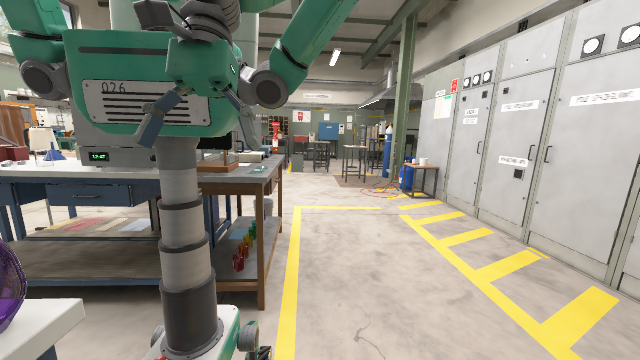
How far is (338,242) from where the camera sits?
247.6cm

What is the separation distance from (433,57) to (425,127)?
7.483 feet

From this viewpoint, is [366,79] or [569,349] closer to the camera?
[569,349]

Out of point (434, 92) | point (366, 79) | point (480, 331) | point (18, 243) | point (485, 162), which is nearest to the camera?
point (480, 331)

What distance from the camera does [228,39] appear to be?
0.319 meters

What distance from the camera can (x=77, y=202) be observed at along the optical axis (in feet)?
4.511

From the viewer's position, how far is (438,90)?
431.0 cm

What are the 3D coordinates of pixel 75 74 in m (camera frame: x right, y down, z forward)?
(-0.583, -0.252, 0.575)

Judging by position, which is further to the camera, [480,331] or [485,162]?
[485,162]

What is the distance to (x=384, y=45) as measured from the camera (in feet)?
22.052

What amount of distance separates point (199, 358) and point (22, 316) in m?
0.582

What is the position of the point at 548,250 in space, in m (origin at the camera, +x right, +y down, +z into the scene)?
(2.213, 0.683, 2.335)

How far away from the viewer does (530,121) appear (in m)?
2.526

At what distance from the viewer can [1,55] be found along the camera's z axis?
383.2 cm

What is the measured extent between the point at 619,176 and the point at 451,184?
6.752ft

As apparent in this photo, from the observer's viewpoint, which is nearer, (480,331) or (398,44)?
(480,331)

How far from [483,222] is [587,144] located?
4.760 ft

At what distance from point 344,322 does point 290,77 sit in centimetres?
140.7

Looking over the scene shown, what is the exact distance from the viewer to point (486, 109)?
10.309 ft

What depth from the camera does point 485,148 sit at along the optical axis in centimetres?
316.0

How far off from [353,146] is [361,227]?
2762 mm

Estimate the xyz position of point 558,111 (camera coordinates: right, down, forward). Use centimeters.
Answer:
(222.6, -63.9, 224.9)

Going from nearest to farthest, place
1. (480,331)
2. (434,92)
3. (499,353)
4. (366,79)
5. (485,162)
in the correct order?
(499,353)
(480,331)
(485,162)
(434,92)
(366,79)
